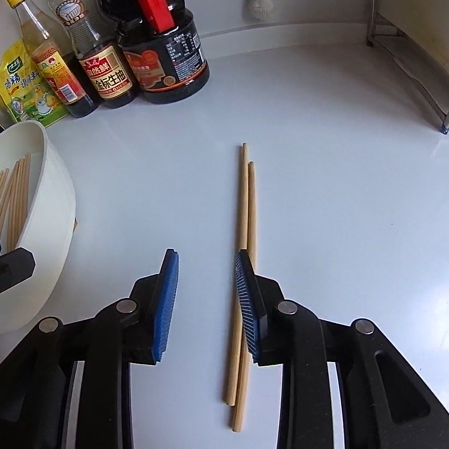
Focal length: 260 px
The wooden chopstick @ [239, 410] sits 13.9 centimeters from the camera.
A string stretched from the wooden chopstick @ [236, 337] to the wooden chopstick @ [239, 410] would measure 6.0 centimeters.
